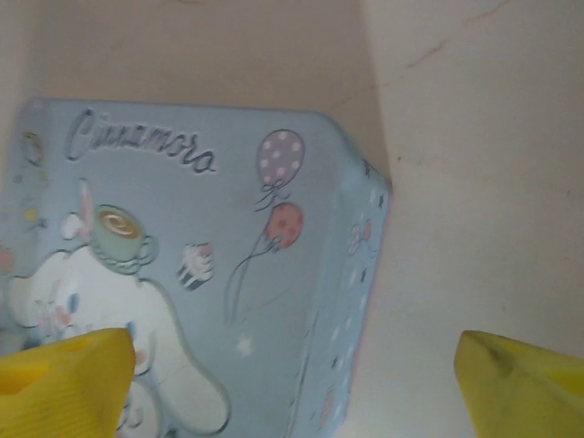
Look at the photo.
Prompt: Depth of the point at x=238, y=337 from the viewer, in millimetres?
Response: 106 millimetres.

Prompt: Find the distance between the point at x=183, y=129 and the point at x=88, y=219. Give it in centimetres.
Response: 5.7 centimetres.

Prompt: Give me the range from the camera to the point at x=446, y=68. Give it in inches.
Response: 6.2 inches.

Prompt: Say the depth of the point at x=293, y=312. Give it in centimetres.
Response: 9.8 centimetres.

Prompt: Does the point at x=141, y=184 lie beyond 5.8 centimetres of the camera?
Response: Yes.

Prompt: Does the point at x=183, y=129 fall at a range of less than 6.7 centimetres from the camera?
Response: No.

